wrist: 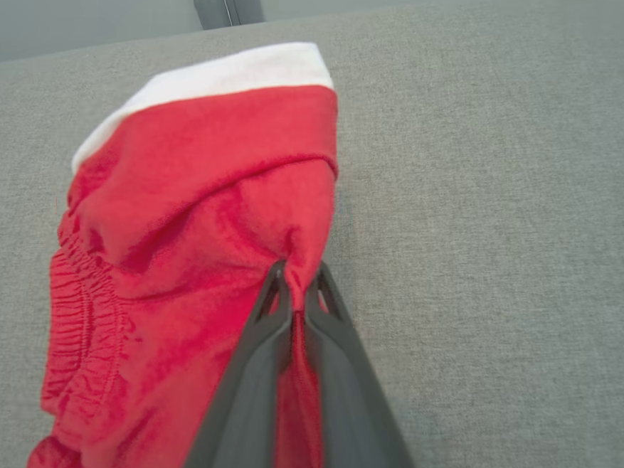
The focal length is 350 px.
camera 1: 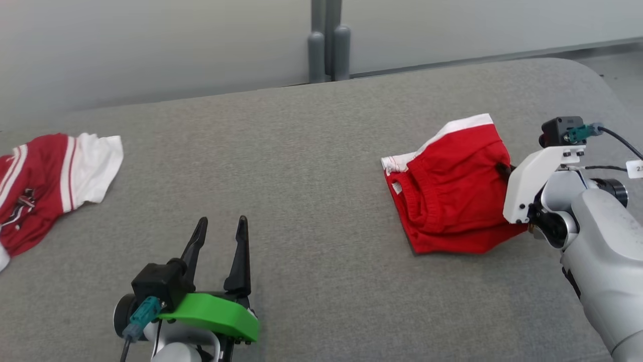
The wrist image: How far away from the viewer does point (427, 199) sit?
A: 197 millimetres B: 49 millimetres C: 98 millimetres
A
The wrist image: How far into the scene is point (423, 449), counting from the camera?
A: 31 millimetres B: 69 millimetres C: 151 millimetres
C
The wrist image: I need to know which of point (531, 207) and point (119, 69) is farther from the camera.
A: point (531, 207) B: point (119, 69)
B
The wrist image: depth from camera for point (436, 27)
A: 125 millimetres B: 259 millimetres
B
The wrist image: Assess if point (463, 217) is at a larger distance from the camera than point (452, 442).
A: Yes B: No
A
